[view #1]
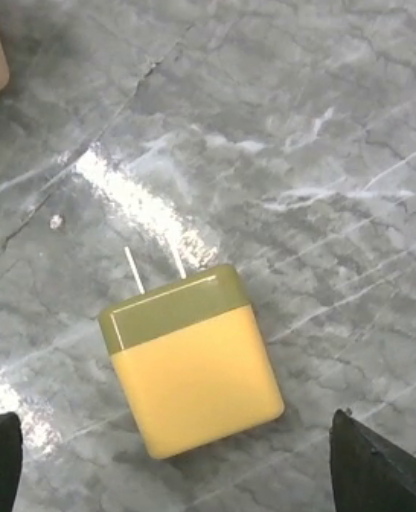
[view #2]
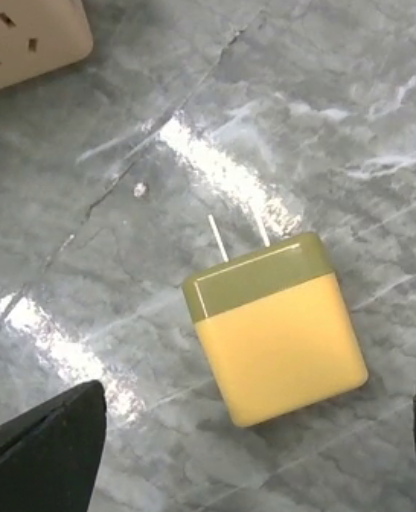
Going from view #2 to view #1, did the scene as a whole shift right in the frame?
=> no
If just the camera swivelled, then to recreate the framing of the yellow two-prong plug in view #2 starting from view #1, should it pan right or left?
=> left
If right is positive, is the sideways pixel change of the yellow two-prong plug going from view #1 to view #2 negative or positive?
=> positive
